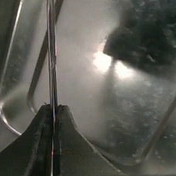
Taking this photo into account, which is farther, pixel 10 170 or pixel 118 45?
pixel 118 45

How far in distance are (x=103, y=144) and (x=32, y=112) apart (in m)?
0.058

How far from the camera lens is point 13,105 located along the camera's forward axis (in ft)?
0.772

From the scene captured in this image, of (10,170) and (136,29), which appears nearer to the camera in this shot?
(10,170)

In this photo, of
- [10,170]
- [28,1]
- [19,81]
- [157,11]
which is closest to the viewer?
[10,170]

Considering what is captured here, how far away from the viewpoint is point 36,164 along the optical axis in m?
0.081

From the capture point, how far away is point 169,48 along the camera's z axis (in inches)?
6.81

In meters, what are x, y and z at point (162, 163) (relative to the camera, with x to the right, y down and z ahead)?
(0.050, 0.050, 0.210)

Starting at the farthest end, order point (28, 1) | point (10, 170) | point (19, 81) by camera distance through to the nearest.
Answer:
point (19, 81), point (28, 1), point (10, 170)

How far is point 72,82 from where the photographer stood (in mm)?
206

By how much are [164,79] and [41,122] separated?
0.304ft

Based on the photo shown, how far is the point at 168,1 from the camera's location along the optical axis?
0.162 metres

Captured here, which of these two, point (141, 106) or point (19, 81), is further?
point (19, 81)

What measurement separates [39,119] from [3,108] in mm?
128

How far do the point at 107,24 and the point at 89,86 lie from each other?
0.045 m

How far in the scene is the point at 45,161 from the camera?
3.33 inches

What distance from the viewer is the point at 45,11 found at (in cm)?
19.0

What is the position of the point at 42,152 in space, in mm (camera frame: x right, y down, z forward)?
(-14, 19, 90)

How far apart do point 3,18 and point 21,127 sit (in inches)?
3.57

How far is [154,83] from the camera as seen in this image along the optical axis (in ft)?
0.610

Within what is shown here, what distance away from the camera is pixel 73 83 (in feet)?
0.678

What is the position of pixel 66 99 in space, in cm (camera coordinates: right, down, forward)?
(-1.5, 0.8, 21.5)
